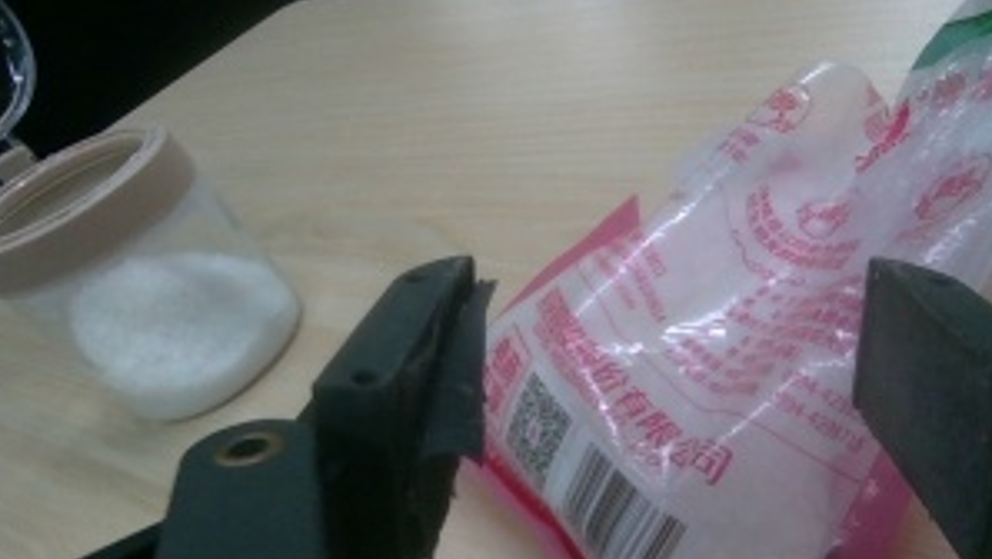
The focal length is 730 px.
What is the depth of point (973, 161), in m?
0.162
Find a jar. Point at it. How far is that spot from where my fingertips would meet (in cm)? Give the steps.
Where the fingertips would meet: at (658, 298), depth ≈ 11.2 cm
Jar: at (104, 244), depth ≈ 23.8 cm
Ahead = object depth − fingertip depth = 23.8 − 11.2 = 12.6 cm
Right of the fingertips ≈ -17.3 cm
Down from the fingertips ≈ -1.0 cm
Total distance = √(ahead² + right² + down²) = √(12.6² + (-17.3)² + (-1.0)²) = 21.4 cm
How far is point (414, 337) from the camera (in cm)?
7.8
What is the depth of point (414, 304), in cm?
8.7
